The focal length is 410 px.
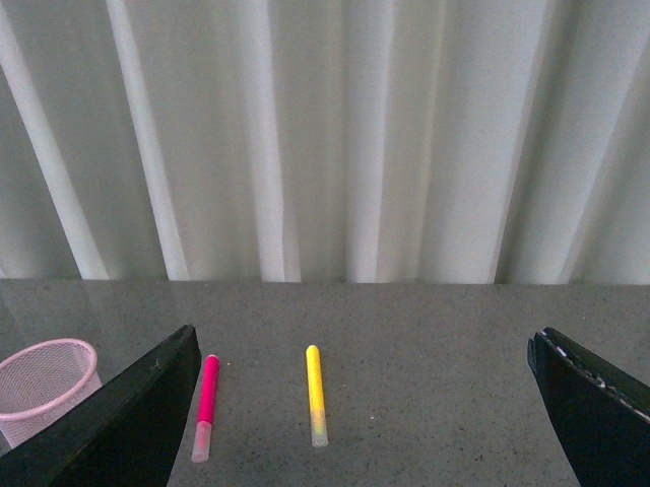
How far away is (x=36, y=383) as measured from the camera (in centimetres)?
38.0

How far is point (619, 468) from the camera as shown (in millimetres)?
73

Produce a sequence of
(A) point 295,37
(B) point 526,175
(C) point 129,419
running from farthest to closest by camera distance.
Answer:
(B) point 526,175
(A) point 295,37
(C) point 129,419

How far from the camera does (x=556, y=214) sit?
597 millimetres

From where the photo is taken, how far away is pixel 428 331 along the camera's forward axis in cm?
54.6

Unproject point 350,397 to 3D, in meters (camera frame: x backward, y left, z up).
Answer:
(-0.448, -0.028, -0.165)

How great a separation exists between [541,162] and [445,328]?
0.28m

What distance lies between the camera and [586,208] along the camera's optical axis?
57.2 cm

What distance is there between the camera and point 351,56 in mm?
510

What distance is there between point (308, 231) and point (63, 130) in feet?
1.19

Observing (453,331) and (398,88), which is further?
(453,331)

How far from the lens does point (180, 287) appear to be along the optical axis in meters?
0.64

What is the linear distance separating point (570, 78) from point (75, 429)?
24.68 inches

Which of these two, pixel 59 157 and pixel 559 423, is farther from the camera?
pixel 59 157

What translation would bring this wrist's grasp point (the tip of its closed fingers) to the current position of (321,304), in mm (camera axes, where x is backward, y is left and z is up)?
(-500, 14, -61)

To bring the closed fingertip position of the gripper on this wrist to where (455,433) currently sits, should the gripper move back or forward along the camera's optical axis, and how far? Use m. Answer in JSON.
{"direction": "forward", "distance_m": 0.306}

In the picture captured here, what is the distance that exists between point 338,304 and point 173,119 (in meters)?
0.34

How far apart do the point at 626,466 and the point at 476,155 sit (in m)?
0.54

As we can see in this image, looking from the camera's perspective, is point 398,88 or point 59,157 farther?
point 59,157

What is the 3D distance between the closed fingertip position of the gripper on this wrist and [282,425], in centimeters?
35.8

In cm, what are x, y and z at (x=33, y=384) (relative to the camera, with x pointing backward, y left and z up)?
(-37.8, 27.6, -12.8)

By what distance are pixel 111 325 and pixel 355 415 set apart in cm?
36.4

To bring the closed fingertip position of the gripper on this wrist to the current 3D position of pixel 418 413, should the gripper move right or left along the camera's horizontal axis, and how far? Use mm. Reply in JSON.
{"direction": "right", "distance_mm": 92}

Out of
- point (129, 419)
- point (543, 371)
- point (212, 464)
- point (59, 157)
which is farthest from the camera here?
point (59, 157)

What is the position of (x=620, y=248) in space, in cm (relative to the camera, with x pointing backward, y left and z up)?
(-63.8, -47.0, 0.1)

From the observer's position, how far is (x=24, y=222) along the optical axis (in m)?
0.65

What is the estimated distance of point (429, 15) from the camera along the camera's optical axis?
482 mm
